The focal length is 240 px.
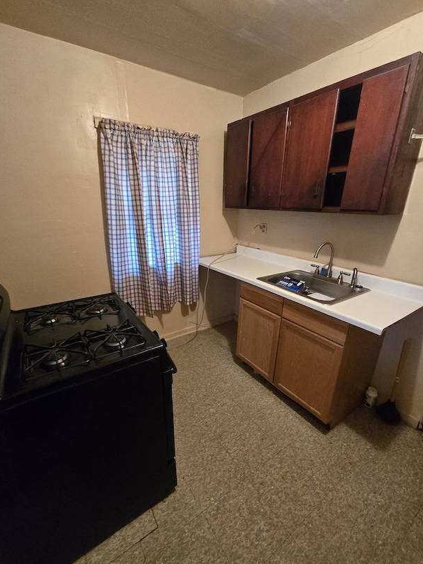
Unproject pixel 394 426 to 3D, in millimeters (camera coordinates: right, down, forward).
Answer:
(1272, 1003, 1670)

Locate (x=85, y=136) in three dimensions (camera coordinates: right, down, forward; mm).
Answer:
(-935, -1076, 1799)

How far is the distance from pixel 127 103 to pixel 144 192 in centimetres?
65

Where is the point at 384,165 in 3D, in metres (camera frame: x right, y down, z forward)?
(0.96, -0.64, 1.35)

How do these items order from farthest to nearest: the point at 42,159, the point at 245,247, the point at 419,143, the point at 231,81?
the point at 245,247
the point at 231,81
the point at 42,159
the point at 419,143

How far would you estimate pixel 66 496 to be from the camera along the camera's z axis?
90cm

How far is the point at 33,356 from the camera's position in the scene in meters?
0.92

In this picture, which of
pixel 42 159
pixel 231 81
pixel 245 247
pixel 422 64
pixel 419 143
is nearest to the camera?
pixel 422 64

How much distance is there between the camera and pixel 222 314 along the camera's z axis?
304 centimetres

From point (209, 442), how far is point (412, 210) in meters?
1.93

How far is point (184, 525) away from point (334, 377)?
1.09 meters

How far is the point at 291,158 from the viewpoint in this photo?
180 centimetres

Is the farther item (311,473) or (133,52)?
(133,52)

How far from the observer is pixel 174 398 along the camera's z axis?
1892 millimetres

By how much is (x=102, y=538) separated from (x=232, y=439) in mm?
807

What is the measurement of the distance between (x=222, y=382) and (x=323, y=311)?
1107 millimetres

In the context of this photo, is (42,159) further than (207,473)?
Yes

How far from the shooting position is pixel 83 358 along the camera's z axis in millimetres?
909

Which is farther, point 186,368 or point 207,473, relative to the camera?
point 186,368

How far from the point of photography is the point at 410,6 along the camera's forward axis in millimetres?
1307

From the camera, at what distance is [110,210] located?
75.5 inches

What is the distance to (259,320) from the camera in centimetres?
189

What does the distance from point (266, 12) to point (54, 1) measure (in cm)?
112
